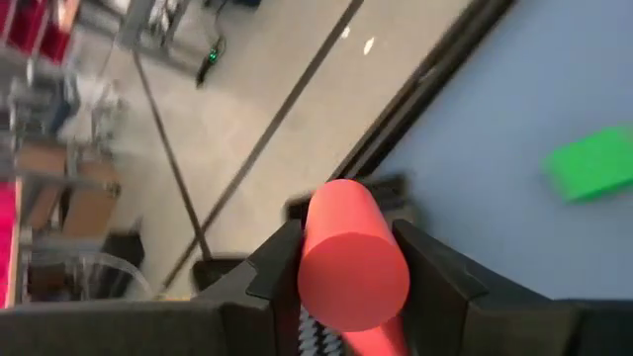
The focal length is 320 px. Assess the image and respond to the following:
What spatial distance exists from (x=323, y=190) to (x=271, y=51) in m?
1.832

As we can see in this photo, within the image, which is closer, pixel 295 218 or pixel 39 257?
pixel 295 218

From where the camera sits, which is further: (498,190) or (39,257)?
(39,257)

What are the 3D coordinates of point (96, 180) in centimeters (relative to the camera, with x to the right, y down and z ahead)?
(-197.4, -0.8, 281.2)

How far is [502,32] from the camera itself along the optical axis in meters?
0.225

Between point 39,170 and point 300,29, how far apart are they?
94.33 inches

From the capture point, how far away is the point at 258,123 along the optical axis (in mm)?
1738

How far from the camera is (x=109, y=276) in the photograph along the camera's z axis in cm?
232.5

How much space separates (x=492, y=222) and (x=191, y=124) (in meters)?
2.303

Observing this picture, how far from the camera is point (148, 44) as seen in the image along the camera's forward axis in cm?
210.7

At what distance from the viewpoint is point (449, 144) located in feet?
0.776

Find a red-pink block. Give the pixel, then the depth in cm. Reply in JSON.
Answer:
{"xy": [352, 266], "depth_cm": 7.9}

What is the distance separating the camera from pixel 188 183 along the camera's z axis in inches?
83.10

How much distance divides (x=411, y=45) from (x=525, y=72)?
111.8 centimetres

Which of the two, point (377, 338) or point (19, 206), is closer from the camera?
point (377, 338)

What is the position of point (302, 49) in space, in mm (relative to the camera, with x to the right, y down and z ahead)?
(-85, -665, 1616)

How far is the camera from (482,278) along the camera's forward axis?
0.065m

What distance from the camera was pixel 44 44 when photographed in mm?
3643
